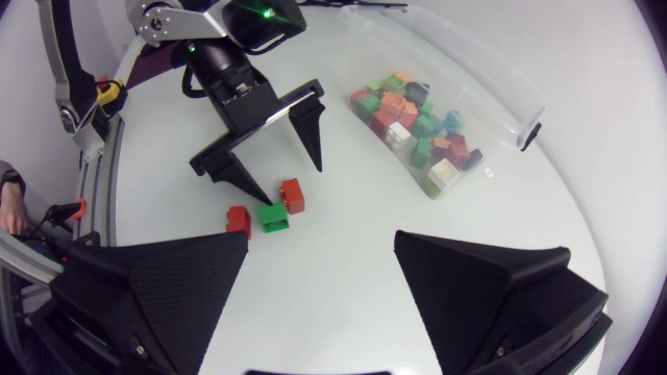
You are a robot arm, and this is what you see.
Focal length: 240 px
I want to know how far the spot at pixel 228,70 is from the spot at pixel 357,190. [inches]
Roughly 8.6 inches.

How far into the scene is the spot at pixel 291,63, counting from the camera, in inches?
Depth: 19.1 inches.

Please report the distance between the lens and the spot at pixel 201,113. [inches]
I'd estimate 15.2 inches.

